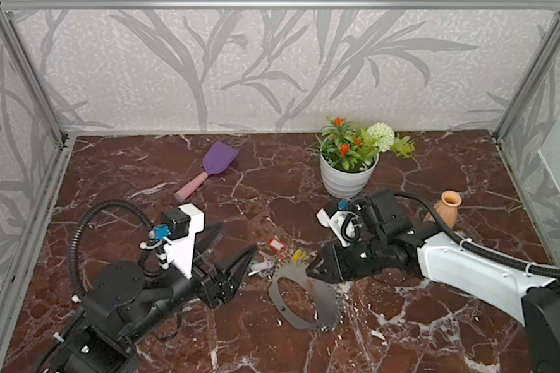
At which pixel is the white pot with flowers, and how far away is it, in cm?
(348, 156), 99.5 cm
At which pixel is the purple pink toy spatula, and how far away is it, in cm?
(220, 156), 117.5 cm
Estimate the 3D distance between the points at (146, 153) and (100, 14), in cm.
35.3
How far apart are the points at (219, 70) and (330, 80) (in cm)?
27.6
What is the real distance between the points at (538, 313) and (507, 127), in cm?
89.3
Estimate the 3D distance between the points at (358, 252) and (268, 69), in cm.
53.7
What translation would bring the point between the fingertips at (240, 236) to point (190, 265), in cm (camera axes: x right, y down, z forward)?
-6.1, 2.7, -8.3
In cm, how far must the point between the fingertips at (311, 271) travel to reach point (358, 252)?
13.0
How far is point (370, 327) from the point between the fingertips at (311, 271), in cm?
16.0
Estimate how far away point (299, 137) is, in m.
1.230
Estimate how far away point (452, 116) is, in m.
1.242
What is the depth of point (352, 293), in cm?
94.7
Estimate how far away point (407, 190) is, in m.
1.115
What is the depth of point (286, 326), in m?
0.901
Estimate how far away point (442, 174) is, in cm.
115.9
